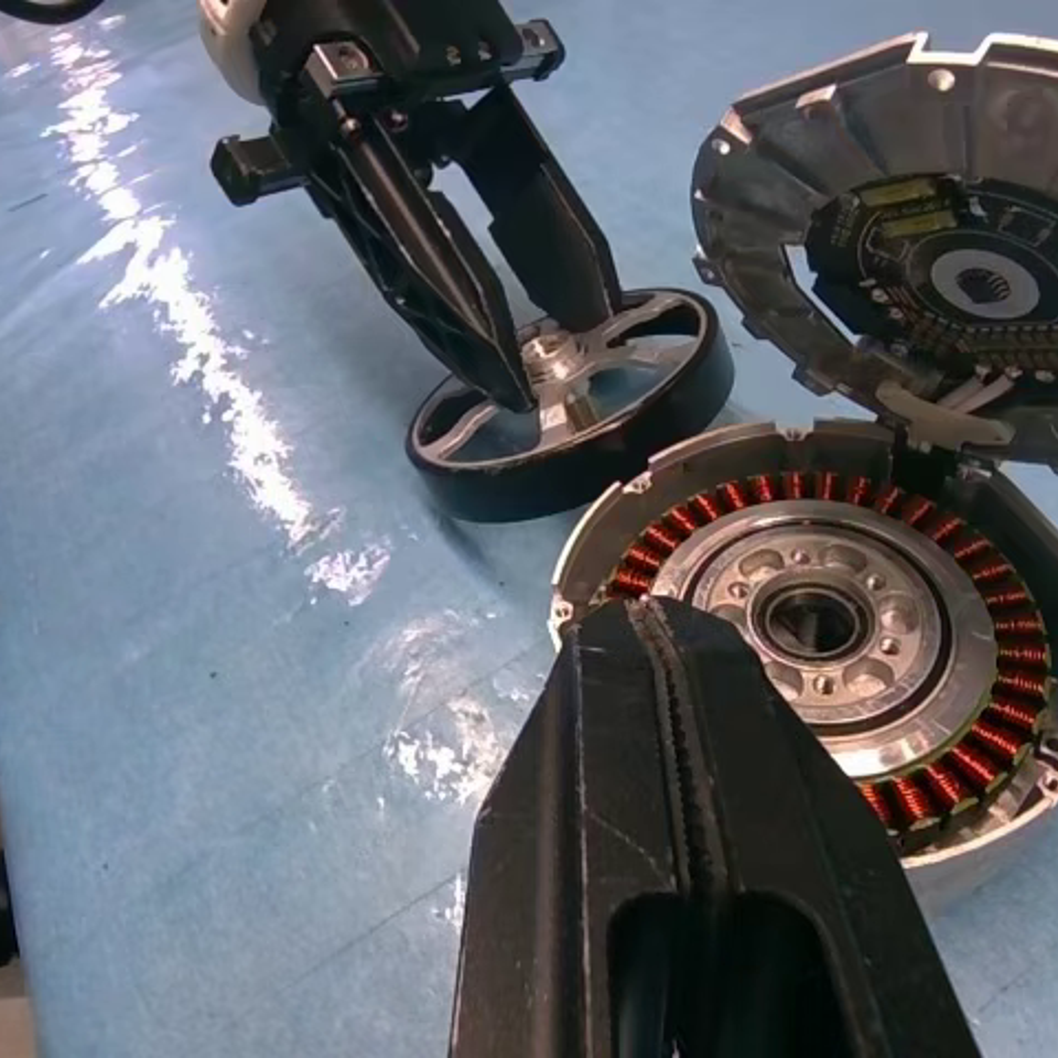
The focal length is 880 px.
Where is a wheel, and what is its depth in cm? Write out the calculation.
Position in the image: (508, 461)
Edges: (435, 494), (716, 316)
Size in the image = sqrt((716 - 435)**2 + (494 - 316)**2) = 333 px
Actual size ~ 8.2 cm
Depth = focal length * actual size / size in the image = 880 * 8.2 / 333 = 21.7 cm
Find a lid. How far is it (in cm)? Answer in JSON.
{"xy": [992, 243], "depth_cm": 12.4}
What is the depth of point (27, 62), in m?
0.568
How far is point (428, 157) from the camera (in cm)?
22.6
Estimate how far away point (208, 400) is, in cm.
29.3
